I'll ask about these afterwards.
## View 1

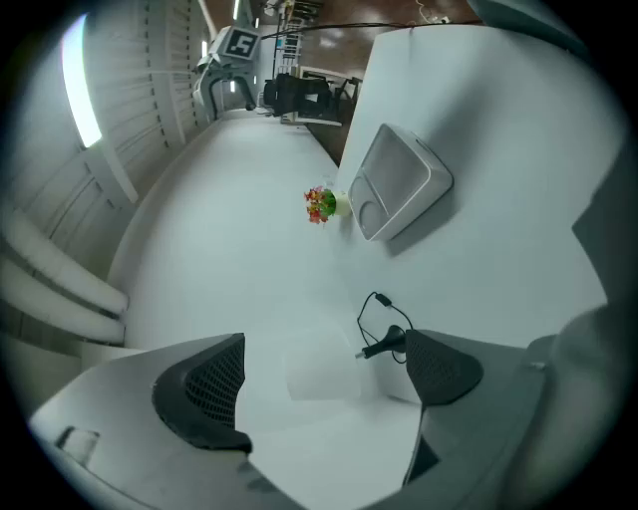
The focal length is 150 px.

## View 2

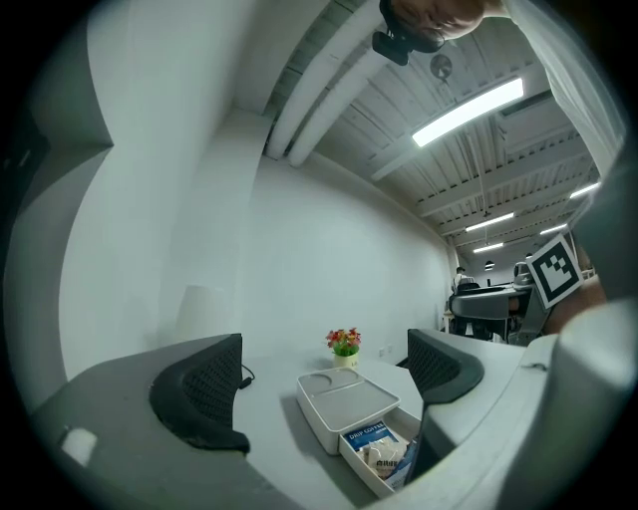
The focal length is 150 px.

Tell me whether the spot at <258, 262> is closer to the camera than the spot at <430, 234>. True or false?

true

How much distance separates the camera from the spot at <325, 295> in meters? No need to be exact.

1.29

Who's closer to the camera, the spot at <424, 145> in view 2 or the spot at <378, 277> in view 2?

spot at <424, 145> in view 2

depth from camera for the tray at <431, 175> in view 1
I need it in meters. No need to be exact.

0.20

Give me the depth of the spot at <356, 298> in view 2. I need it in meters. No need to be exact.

1.48

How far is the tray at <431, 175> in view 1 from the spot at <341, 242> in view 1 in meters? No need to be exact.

0.59

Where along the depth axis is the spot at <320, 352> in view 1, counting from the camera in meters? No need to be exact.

0.33

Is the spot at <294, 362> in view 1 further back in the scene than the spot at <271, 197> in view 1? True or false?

false

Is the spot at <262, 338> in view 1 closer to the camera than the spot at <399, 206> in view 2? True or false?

true

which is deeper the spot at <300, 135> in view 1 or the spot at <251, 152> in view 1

spot at <300, 135> in view 1

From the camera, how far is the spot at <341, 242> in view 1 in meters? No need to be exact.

0.78

